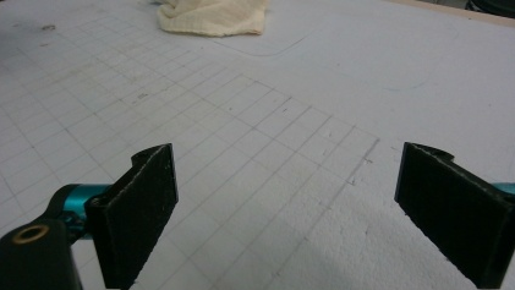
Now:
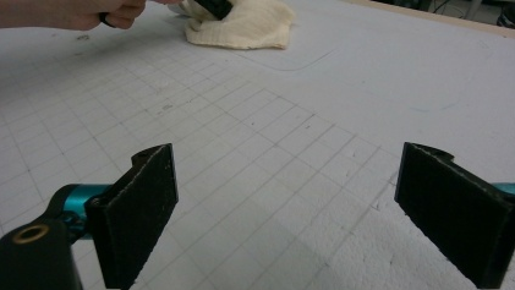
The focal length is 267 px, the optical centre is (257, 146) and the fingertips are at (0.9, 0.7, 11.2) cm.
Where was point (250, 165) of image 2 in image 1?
[228, 148]
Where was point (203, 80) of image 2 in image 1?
[179, 67]
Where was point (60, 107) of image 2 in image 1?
[27, 99]
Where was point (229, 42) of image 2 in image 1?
[204, 29]
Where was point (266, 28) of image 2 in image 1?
[240, 15]
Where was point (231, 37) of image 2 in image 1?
[206, 24]
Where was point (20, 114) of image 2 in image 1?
out of view
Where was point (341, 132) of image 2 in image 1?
[318, 114]
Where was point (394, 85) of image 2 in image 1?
[367, 66]
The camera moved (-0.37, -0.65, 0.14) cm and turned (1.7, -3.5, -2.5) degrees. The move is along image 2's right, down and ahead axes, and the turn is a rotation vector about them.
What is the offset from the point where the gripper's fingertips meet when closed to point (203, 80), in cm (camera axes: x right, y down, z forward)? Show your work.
Same point in image 1: (179, 67)
Lens distortion: small
With the camera's turn undone = (179, 67) rotated by (-1.7, 3.5, 2.5) degrees = (200, 74)
Disparity in y = 74 - 80 = -6 px, too small to triangulate
Estimated depth ≈ 27.1 cm
Right of the camera = (x - centre x) · depth / focal length = (203 - 257) · 27.1 / 267 = -5.5 cm
Down from the camera = (y - centre y) · depth / focal length = (80 - 146) · 27.1 / 267 = -6.7 cm
Offset = (right, down, depth) - fingertips = (-5.5, -6.7, 27.1) - (0.9, 0.7, 11.2) = (-6.4, -7.4, 15.9) cm
Would closing now pinch that exact spot? no
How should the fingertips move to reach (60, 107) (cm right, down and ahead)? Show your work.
Same point in image 1: (27, 99)
Lens distortion: small
With the camera's turn undone = (27, 99) rotated by (-1.7, 3.5, 2.5) degrees = (57, 100)
Disparity in y = 100 - 107 = -7 px, too small to triangulate
Estimated depth ≈ 25.1 cm
Right of the camera ≈ -18.8 cm
Down from the camera ≈ -3.8 cm
Offset = (right, down, depth) - fingertips = (-18.8, -3.8, 25.1) - (0.9, 0.7, 11.2) = (-19.7, -4.5, 13.9) cm
Would closing now pinch that exact spot? no
